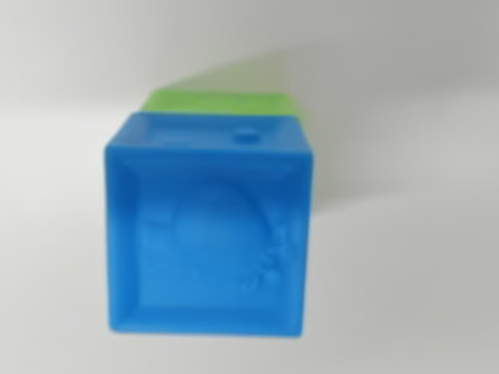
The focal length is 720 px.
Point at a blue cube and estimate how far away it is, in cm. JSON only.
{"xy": [209, 191], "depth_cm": 18.9}
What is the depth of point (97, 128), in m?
0.29
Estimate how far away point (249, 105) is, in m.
0.26
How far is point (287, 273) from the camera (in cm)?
19.5
